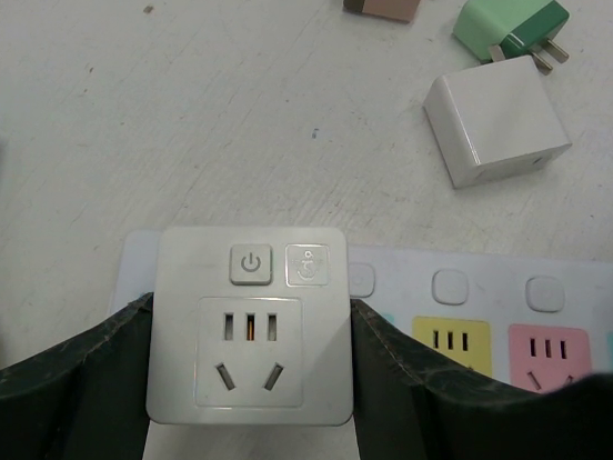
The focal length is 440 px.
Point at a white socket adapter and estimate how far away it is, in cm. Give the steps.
Pixel: (250, 346)
Endpoints: (249, 423), (251, 226)
Apparent size = sqrt((251 - 249)^2 + (423 - 226)^2) = 197 px
Physical size: about 5.7 cm
Depth = focal length * physical size / apparent size = 440 * 5.7 / 197 = 12.7 cm
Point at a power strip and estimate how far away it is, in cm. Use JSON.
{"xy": [464, 315], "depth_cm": 20.7}
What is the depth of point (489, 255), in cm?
21.9
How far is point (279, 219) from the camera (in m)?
0.243
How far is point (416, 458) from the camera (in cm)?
7.4
